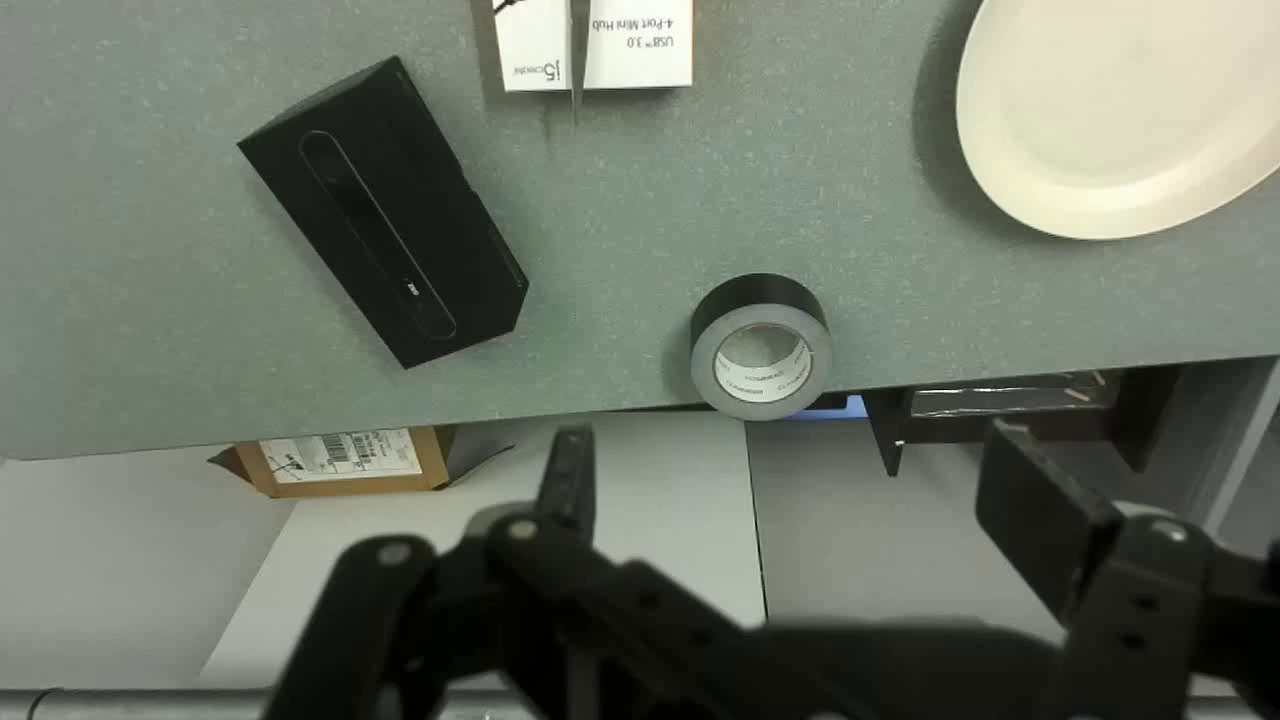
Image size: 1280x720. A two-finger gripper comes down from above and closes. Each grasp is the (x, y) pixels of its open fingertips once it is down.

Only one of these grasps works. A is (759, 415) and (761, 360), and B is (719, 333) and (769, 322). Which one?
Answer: A

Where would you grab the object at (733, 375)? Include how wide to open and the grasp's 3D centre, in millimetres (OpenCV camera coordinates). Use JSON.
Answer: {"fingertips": [[680, 358], [728, 351]], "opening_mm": 42, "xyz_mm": [53, -7, 633]}

